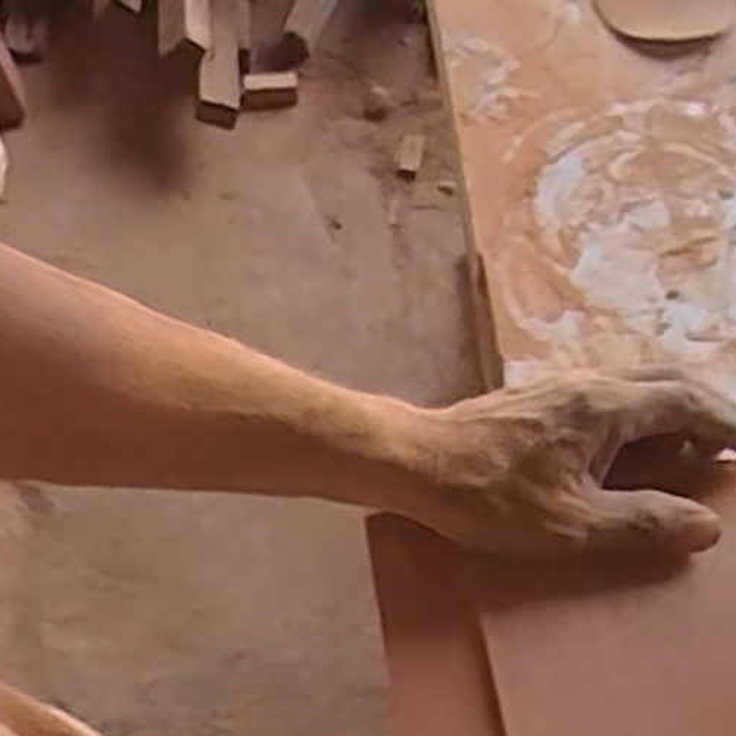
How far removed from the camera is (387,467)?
0.458m

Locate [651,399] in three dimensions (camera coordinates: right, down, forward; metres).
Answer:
(0.120, 0.013, 0.472)

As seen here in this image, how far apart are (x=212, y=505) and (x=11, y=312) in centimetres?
105.9

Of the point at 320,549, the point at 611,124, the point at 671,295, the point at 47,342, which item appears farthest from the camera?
the point at 320,549

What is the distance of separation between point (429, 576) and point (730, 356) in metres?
0.211

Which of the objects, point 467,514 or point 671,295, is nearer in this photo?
point 467,514

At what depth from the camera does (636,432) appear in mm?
474

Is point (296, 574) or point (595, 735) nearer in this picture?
point (595, 735)

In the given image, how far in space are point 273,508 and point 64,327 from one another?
40.29 inches

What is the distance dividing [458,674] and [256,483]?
114mm

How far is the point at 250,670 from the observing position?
1.421 metres

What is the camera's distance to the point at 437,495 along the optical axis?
0.461m

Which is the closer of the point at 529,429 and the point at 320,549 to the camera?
the point at 529,429

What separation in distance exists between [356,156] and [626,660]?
1601 mm

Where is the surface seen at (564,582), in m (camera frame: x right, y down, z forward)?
(0.081, 0.089, 0.459)

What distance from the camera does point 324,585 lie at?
1.403 m

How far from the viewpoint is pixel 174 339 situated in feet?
1.469

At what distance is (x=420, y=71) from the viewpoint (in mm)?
2026

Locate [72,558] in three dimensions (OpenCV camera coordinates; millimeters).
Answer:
(-380, 250, 1514)

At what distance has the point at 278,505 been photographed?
1.422 meters

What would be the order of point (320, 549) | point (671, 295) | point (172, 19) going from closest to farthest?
point (671, 295) → point (320, 549) → point (172, 19)

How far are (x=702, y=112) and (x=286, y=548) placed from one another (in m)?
0.890

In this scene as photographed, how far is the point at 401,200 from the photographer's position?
1863 millimetres
